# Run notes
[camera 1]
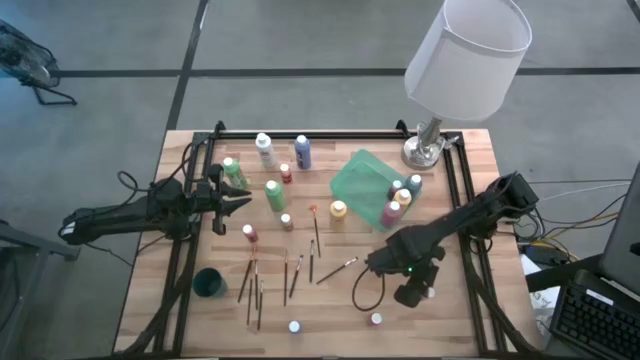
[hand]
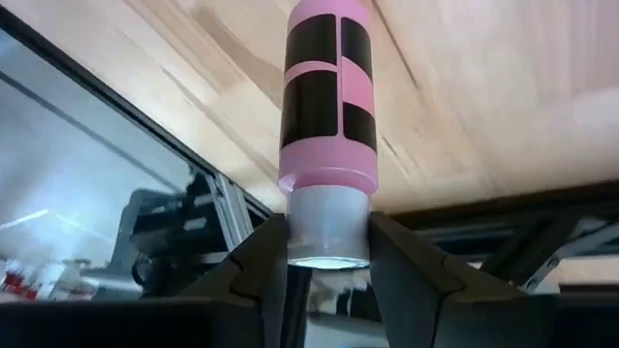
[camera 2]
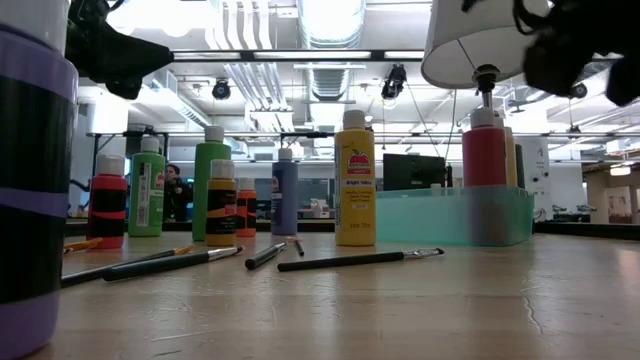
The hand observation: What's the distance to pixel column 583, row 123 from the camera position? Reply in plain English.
Roughly 18.6cm from the viewpoint.

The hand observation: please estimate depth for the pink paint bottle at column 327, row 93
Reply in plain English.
Close to 11.1cm.

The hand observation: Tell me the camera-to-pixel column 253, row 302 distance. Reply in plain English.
About 5.8cm from the camera.

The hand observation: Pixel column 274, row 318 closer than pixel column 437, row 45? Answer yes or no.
yes

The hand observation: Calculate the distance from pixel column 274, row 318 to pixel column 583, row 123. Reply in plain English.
Just about 20.2cm.

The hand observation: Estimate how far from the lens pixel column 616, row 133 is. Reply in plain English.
Approximately 18.8cm.

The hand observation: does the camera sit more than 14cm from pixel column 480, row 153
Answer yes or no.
yes

